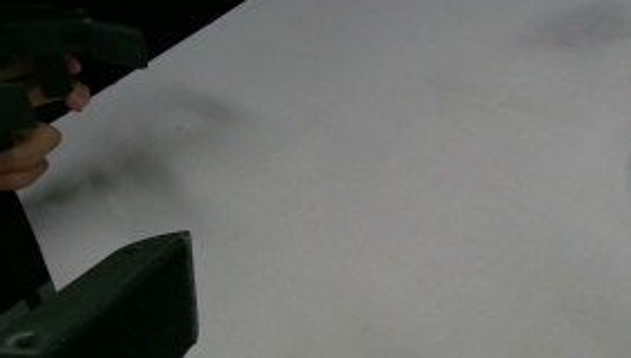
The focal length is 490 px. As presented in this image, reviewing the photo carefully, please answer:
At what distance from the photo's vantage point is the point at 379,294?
214 mm

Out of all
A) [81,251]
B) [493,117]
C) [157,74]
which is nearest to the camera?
[493,117]

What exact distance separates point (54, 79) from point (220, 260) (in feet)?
0.59

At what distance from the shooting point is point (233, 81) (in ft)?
1.47

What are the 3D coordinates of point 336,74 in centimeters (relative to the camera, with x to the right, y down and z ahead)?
(1.8, -7.9, 37.9)

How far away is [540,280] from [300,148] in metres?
0.18

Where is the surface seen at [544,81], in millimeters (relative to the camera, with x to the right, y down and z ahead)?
(133, -57, 271)

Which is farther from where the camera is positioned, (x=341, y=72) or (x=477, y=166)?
(x=341, y=72)

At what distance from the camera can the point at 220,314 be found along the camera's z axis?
9.73 inches

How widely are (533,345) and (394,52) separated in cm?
25.5

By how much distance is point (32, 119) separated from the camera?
0.27 meters

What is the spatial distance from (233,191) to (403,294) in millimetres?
151

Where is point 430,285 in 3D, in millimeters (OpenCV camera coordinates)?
(50, 46, 205)

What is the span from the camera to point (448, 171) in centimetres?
25.1

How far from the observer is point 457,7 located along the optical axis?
37.9cm

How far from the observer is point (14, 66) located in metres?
0.35

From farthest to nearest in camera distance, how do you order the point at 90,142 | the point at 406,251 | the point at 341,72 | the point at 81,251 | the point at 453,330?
the point at 90,142 > the point at 341,72 > the point at 81,251 > the point at 406,251 > the point at 453,330

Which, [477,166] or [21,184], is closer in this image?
[477,166]

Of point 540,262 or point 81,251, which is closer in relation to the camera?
point 540,262

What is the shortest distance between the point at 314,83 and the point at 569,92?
19.1cm

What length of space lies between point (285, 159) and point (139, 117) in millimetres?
211

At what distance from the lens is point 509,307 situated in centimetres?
18.1

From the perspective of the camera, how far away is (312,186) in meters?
0.29
